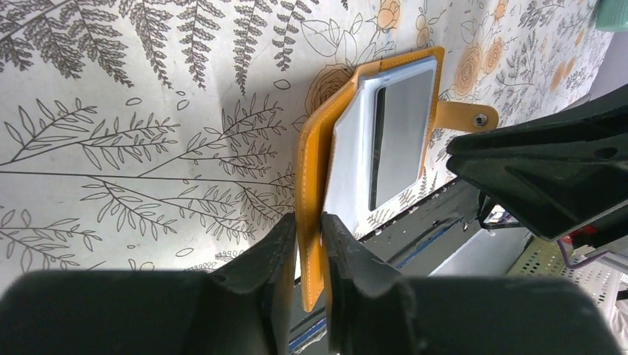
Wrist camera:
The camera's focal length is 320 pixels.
- Taking depth into account, what's the distance between the flat grey card at x=403, y=133 and the spot at x=455, y=107?
- 57 millimeters
- The flat grey card at x=403, y=133 is how far from the camera?
- 204 millimeters
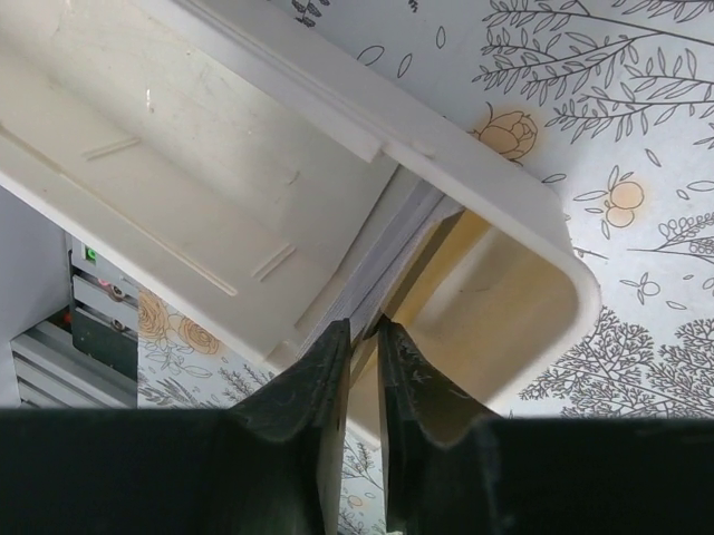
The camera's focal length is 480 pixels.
- Taking depth into account, what's the distance between the white tray at x=233, y=145 and the spot at x=474, y=227?
- 105 millimeters
- The pale card at x=389, y=251 is how far from the camera?
- 137 millimeters
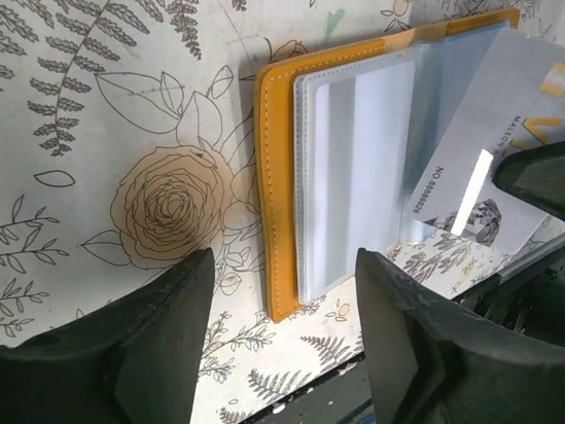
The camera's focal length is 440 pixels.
- Taking depth into account, what's the distance between the spot at x=115, y=157 and the pale card at x=523, y=118?
- 142 millimeters
- The pale card at x=523, y=118 is how far from the camera?
- 161 millimeters
